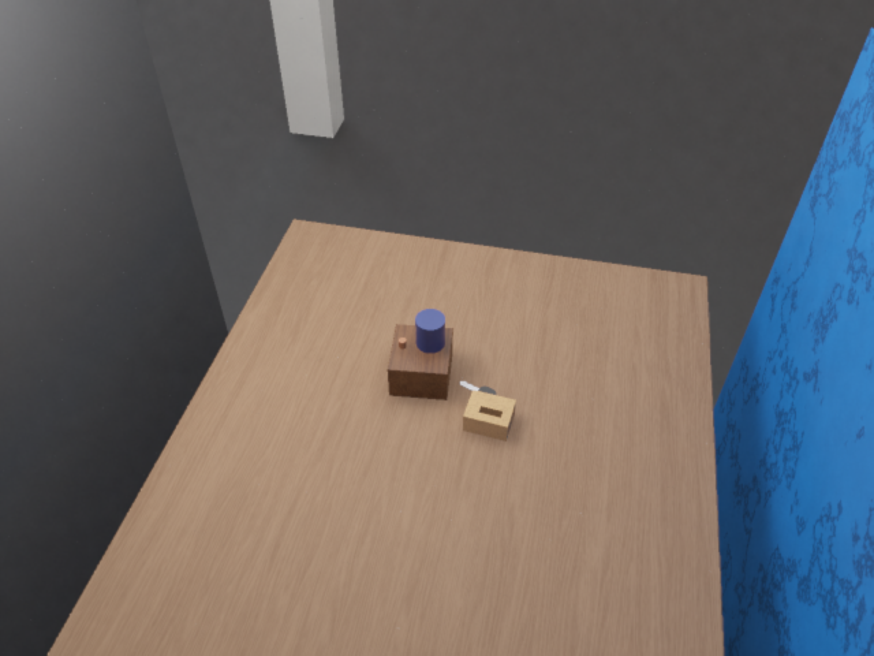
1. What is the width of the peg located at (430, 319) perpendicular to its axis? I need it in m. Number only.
0.04
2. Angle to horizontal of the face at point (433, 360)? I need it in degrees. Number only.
2
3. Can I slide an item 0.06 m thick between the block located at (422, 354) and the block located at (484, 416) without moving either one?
No
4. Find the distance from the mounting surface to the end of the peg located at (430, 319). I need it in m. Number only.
0.05
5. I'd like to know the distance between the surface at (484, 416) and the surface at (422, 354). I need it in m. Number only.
0.12
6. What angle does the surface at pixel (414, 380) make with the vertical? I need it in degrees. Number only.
0
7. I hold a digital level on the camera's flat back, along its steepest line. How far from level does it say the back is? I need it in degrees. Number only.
44
